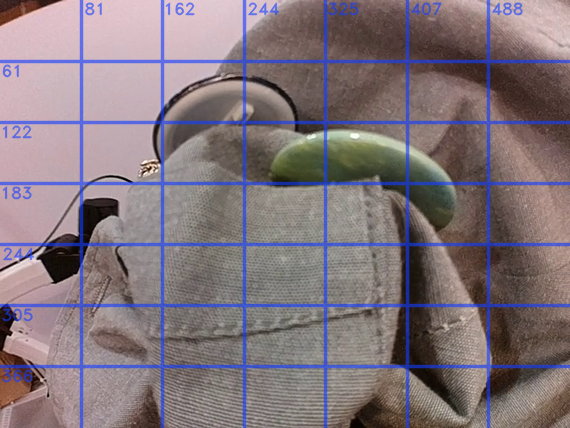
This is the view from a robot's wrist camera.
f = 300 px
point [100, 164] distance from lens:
58.8cm
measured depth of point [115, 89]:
57.5cm
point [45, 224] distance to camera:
54.9cm
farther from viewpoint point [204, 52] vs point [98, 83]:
point [204, 52]
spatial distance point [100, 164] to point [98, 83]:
18.8cm
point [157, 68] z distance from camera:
60.6cm
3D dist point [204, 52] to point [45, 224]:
55.3cm
